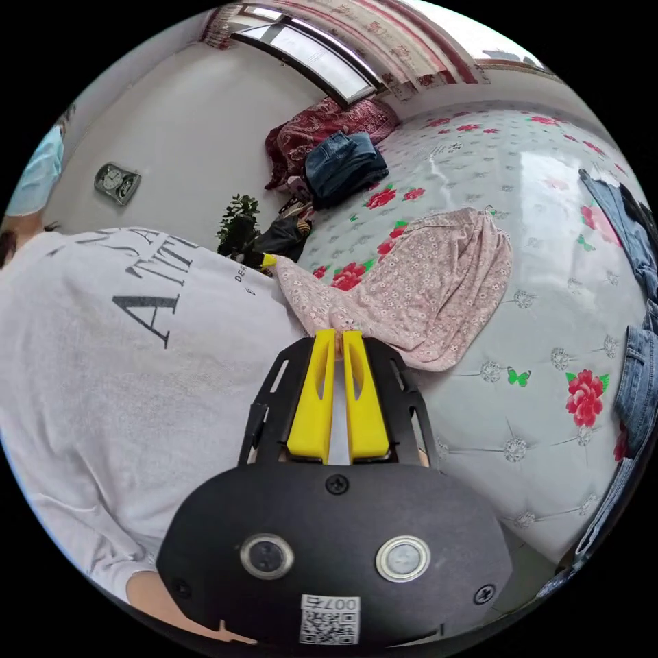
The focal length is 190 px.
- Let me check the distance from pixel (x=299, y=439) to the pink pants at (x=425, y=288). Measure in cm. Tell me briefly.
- Estimated: 33cm.
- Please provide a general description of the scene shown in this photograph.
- A black gripper with yellow jaws is positioned near a pale pink patterned garment lying on a light surface decorated with red flowers. A person in a white top with printed lettering is on the left, and folded denim and a dark red patterned fabric are visible in the surroundings. A white wall and a window with patterned curtains appear in the background.
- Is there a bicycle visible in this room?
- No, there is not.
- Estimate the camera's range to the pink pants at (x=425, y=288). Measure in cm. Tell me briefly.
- Close to 31cm.
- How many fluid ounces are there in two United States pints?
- Two United States pints equal 32 United States fluid ounces.
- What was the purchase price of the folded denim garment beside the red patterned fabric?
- The price of the denim garment cannot be determined from the photograph.
